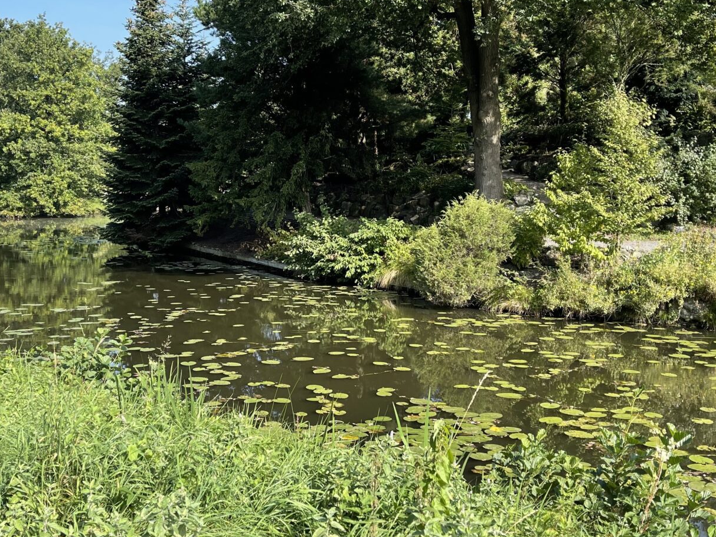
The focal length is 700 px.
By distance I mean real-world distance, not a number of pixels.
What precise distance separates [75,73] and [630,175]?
40921 millimetres

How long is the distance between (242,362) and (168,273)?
32.4ft

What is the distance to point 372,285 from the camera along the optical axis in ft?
49.6

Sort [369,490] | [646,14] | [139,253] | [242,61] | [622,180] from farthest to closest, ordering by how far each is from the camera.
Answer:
[139,253] > [242,61] > [646,14] > [622,180] > [369,490]

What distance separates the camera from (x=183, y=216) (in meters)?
22.7

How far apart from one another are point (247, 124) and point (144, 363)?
40.6 ft

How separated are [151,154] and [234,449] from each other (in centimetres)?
1997

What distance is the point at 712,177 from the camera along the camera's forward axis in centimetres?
1381

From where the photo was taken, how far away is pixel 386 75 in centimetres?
2102

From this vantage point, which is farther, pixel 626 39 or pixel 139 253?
pixel 139 253

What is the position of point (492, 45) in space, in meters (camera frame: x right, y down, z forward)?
(2.97, -4.93, 15.29)

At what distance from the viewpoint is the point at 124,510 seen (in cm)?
313

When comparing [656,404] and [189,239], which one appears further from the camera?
[189,239]

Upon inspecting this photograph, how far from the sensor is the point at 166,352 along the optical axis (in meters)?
8.69

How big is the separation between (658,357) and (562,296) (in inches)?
109

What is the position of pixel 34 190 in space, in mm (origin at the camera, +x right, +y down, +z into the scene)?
(-19767, -4772, 42376)

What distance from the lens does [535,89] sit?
20861 mm

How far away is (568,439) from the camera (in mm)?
6011

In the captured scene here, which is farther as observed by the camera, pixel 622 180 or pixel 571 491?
pixel 622 180

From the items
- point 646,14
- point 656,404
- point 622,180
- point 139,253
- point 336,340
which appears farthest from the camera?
point 139,253

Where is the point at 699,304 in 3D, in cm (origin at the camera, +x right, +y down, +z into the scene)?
(532, 54, 1108)

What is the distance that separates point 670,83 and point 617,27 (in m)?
2.35

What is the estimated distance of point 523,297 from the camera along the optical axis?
1218 centimetres
